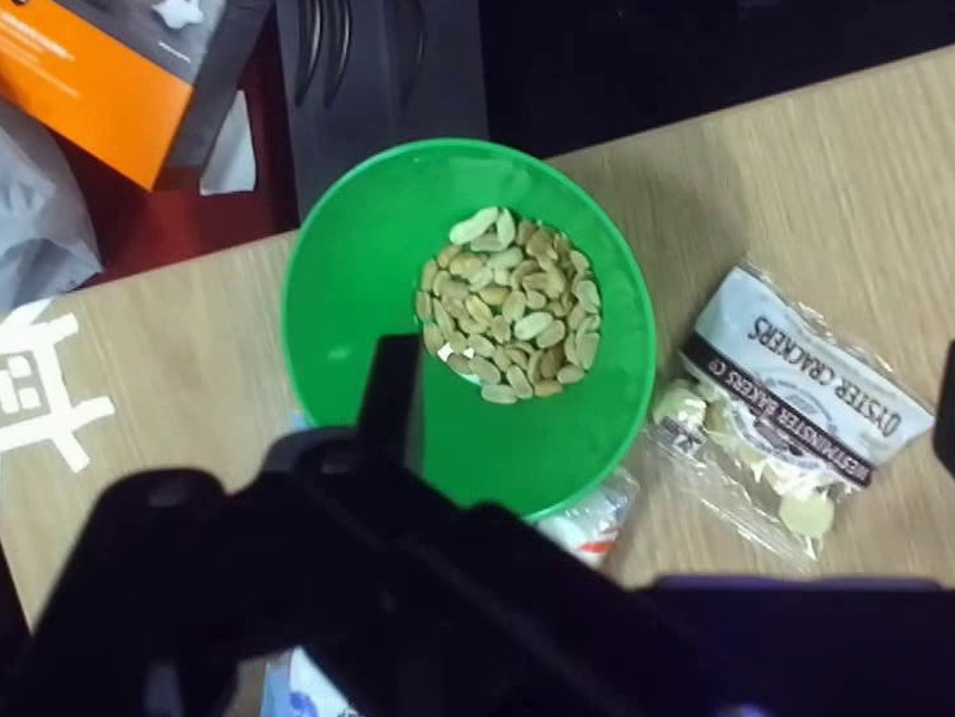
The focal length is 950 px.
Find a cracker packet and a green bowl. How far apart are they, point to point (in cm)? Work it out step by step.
Cracker packet: at (785, 414), depth: about 41.0 cm
Green bowl: at (520, 455), depth: about 42.6 cm
Difference in the image plane: about 11.6 cm
Depth difference = 42.6 - 41.0 = 1.6 cm
Straight-line distance = sqrt(difference in the image plane^2 + depth difference^2) = sqrt(11.6^2 + 1.6^2) = 11.7 cm
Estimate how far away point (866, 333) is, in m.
0.403
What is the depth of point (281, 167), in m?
0.763
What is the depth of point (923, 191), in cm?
38.5
